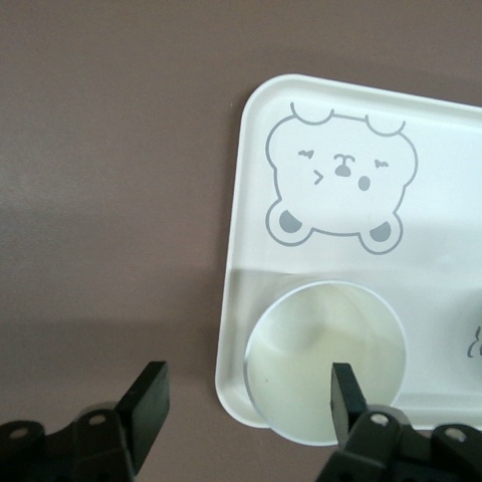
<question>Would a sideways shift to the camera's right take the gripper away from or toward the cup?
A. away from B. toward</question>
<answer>B. toward</answer>
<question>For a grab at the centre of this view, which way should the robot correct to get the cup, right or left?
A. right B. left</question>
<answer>A. right</answer>
